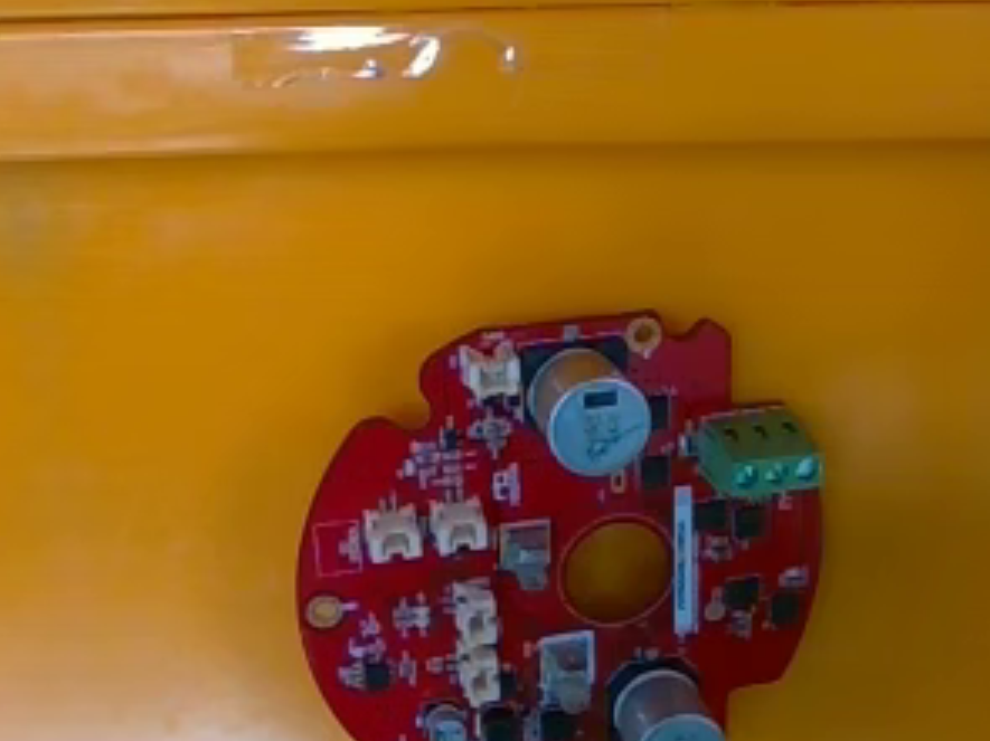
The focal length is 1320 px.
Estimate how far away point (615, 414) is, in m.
0.199
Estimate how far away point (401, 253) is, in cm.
21.7
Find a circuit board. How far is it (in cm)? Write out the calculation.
Position in the image: (464, 585)
Edges: (300, 600), (821, 541)
Size in the image = sqrt((821 - 300)^2 + (600 - 541)^2) = 524 px
True size ≈ 9.1 cm
Depth = focal length * true size / size in the image = 1320 * 9.1 / 524 = 22.9 cm
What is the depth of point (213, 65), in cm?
14.5
